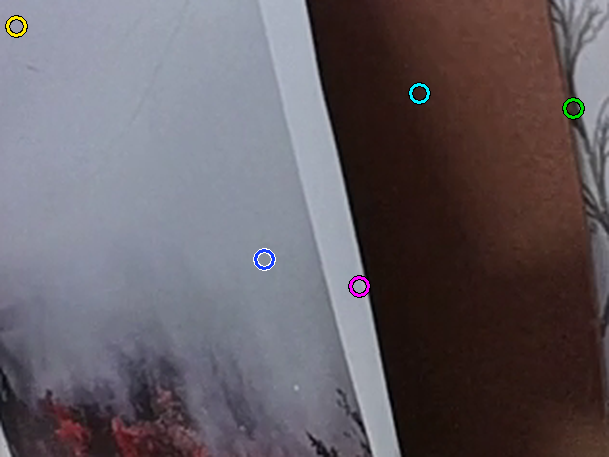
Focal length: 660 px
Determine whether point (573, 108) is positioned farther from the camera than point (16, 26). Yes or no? No.
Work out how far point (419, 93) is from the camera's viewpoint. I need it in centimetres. 11.9
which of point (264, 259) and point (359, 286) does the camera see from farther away point (264, 259)
